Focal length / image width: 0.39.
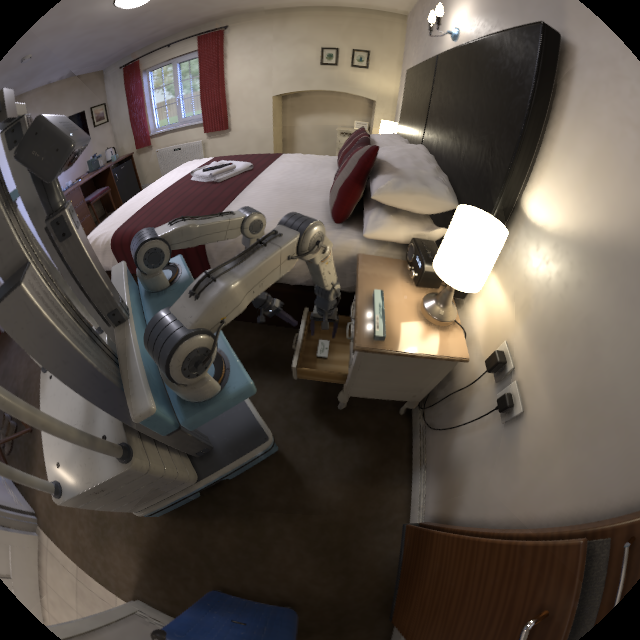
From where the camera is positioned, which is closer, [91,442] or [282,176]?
[91,442]

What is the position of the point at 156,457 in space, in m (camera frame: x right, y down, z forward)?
(-0.441, 0.371, 0.494)

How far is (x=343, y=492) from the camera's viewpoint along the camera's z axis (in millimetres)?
868

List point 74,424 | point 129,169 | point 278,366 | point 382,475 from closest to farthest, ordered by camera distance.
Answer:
point 74,424 → point 382,475 → point 278,366 → point 129,169

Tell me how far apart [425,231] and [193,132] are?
3.415 metres

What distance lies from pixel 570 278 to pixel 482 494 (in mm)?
575

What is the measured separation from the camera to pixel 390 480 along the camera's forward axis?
89.9 centimetres

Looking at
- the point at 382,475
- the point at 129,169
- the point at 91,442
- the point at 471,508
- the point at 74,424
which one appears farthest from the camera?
the point at 129,169

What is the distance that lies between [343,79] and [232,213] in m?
2.652

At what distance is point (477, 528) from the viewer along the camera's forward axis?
0.388 meters

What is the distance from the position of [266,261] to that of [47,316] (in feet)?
1.212

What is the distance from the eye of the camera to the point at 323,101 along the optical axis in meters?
2.341

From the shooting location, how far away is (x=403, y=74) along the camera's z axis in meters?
1.560

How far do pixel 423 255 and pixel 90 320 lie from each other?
3.594 ft

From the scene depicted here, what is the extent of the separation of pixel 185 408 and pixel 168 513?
2.852ft

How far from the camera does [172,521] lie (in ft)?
2.284

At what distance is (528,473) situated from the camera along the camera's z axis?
0.325m

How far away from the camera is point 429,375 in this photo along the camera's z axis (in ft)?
2.546

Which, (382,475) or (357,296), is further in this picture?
(382,475)

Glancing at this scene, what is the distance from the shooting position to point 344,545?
71.3 centimetres

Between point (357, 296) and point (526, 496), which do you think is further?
point (357, 296)

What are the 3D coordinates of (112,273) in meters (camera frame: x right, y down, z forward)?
(-0.590, -0.132, 0.523)

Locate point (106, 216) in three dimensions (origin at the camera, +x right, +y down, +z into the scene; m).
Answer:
(-3.229, -1.565, 2.530)
